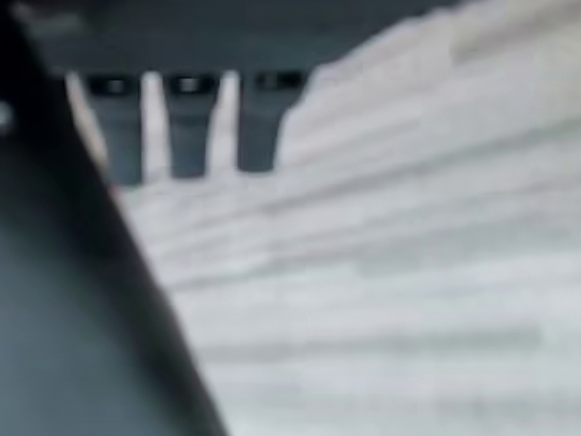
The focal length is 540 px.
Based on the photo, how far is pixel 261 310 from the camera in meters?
0.89

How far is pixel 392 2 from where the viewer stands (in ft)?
0.20

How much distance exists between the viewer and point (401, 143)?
740 mm

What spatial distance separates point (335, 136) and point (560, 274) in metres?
0.33

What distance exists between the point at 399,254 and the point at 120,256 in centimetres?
69.1

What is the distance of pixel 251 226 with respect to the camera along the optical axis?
91.0 cm

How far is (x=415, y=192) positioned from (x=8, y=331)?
694 mm

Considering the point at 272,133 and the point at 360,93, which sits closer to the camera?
the point at 272,133

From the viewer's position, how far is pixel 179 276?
102.5 centimetres

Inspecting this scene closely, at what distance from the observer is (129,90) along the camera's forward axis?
4.12 inches

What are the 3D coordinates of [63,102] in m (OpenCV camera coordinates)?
(-0.028, -0.014, 0.062)

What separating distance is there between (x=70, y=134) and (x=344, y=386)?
2.526 ft

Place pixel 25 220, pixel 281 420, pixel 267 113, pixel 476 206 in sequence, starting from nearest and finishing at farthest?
pixel 25 220, pixel 267 113, pixel 476 206, pixel 281 420

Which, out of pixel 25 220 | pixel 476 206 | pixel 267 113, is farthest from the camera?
pixel 476 206

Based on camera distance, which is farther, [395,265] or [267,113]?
[395,265]

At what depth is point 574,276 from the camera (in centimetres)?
61.8

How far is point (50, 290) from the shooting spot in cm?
6.0

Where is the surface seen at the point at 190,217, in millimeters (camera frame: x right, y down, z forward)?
(-191, -2, 1012)

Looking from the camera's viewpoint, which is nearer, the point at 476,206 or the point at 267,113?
the point at 267,113

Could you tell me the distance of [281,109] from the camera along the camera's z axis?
12.8cm

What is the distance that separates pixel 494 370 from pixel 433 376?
72mm

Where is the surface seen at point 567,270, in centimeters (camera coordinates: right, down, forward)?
(27.7, 5.2, 62.1)

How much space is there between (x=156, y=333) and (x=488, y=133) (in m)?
0.66
